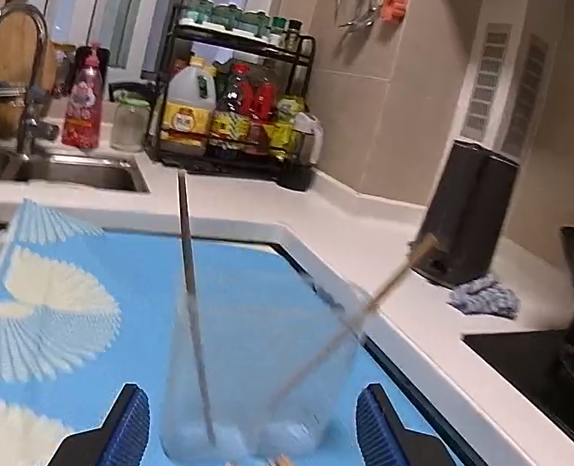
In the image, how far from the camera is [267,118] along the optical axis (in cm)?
124.3

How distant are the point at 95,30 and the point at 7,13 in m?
0.43

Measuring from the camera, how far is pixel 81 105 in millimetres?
1070

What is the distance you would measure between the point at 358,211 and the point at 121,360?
726 millimetres

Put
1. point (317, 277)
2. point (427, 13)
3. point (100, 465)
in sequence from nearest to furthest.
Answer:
point (100, 465) → point (317, 277) → point (427, 13)

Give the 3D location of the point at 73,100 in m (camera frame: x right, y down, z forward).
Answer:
(-0.541, -0.352, 1.069)

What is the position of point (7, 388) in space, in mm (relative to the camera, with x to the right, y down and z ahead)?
(-243, 132, 332)

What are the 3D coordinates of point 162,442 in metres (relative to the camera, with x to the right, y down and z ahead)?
(-0.101, 0.171, 0.341)

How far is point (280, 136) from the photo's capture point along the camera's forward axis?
1.25m

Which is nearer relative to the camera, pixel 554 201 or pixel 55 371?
pixel 55 371

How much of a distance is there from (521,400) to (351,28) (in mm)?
976

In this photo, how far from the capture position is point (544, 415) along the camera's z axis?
0.44 meters

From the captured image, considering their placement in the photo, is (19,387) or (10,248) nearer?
(19,387)

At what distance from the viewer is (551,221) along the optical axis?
96.0cm

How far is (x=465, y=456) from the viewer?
41.9 centimetres

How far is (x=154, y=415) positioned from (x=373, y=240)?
63.2cm

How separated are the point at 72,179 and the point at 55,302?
24.78 inches

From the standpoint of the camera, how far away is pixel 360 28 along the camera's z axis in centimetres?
107.3

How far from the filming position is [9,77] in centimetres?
96.3

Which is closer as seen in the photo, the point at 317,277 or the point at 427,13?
the point at 317,277

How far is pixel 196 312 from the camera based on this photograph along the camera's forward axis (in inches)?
11.60

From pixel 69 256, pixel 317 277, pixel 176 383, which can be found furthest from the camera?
pixel 317 277

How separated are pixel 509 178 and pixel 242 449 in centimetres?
61.9
